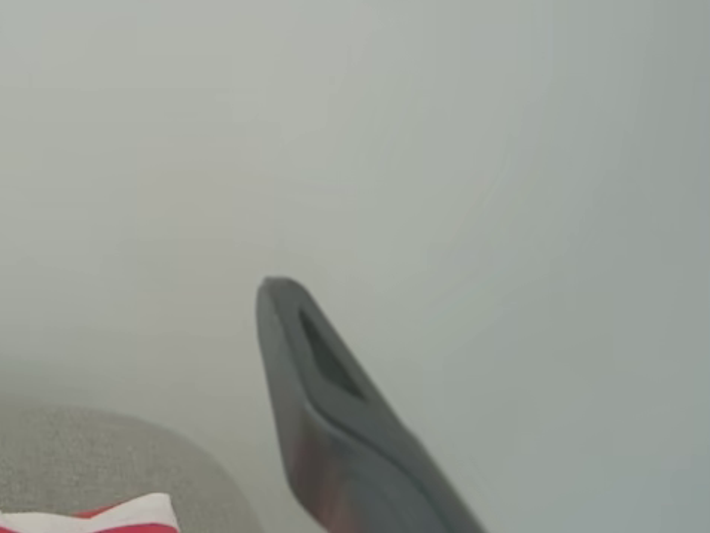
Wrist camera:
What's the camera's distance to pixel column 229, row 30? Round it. 42 cm
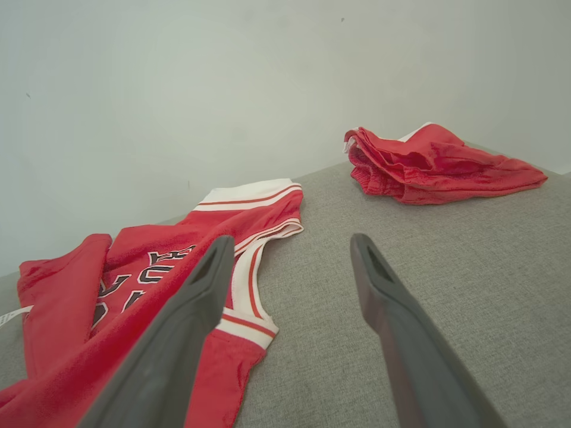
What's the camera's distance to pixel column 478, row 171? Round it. 28 cm
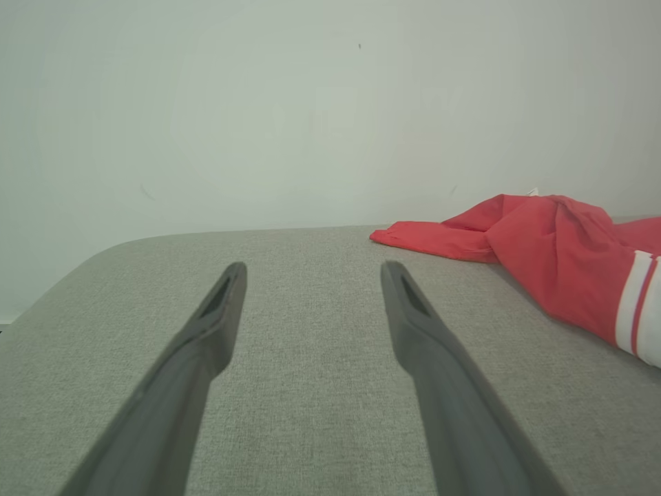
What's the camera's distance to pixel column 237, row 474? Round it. 19 cm
